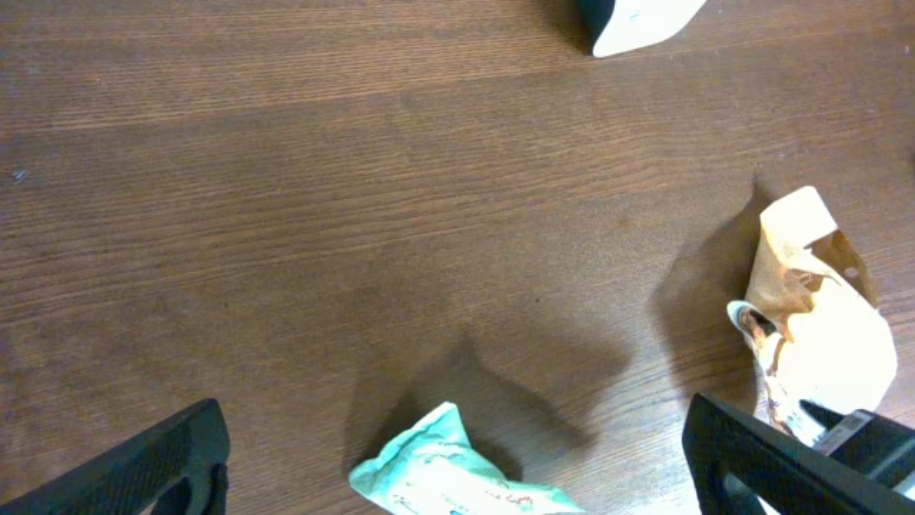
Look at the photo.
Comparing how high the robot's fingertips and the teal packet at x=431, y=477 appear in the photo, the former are higher.
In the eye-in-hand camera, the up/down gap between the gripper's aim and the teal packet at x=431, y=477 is 154 millimeters down.
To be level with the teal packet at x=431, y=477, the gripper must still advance 109 millimeters.
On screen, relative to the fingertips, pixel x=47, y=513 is lower.
